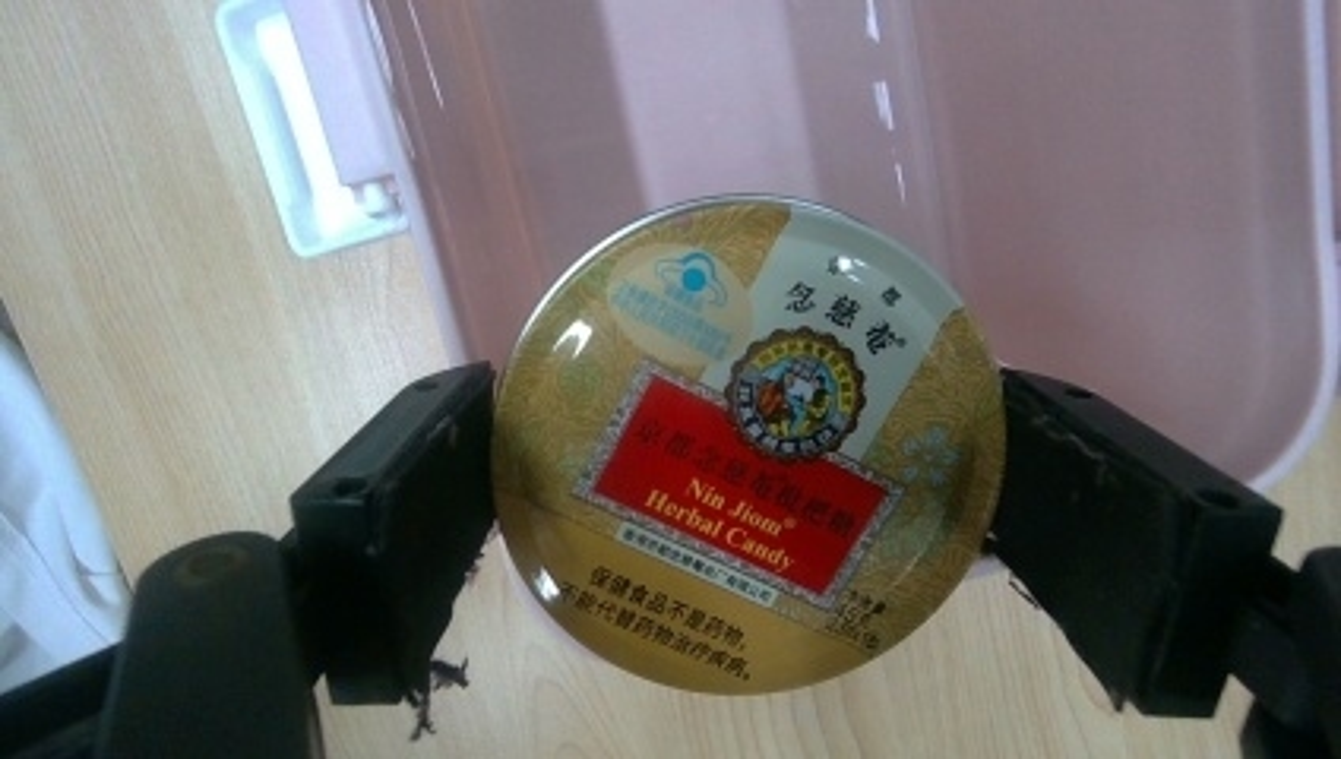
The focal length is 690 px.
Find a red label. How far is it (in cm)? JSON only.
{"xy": [779, 513], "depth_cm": 8.6}
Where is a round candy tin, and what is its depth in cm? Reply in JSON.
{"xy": [751, 419], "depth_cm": 8.3}
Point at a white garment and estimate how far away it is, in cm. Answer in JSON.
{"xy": [61, 580], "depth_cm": 28.1}
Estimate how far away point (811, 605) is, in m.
0.089
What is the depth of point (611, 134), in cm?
22.6
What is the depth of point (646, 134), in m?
0.227
